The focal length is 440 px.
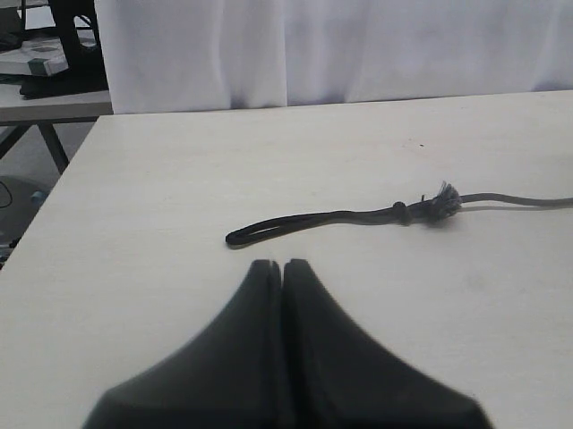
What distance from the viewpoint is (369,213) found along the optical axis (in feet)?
1.463

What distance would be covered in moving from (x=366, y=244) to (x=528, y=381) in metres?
0.165

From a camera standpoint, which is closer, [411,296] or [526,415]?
[526,415]

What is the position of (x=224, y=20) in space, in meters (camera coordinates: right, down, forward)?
(-0.085, -0.245, 0.622)

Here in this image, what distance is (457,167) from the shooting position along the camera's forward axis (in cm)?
52.1

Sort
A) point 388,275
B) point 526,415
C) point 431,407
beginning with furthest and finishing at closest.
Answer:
1. point 388,275
2. point 526,415
3. point 431,407

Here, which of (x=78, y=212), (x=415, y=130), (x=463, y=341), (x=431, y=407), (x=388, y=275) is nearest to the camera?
(x=431, y=407)

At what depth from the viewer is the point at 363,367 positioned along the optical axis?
6.7cm

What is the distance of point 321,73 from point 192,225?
1.136 feet

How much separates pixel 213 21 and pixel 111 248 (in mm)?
362

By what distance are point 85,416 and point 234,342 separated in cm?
27.0

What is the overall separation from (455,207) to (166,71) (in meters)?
0.459

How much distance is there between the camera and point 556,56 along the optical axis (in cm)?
68.5

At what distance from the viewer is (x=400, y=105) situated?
682 millimetres

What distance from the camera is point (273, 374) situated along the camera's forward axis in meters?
0.064

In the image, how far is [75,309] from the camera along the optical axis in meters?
0.359

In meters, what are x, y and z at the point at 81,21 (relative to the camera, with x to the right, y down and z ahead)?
(-0.384, -0.327, 0.838)

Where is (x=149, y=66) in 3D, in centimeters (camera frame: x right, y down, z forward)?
(-20.1, -19.0, 65.7)

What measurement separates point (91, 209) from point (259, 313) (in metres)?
0.440

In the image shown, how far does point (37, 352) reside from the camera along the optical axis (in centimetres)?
32.6

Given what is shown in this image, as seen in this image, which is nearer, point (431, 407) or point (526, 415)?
point (431, 407)

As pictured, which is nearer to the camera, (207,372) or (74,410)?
(207,372)

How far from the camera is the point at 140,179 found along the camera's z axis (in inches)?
20.71
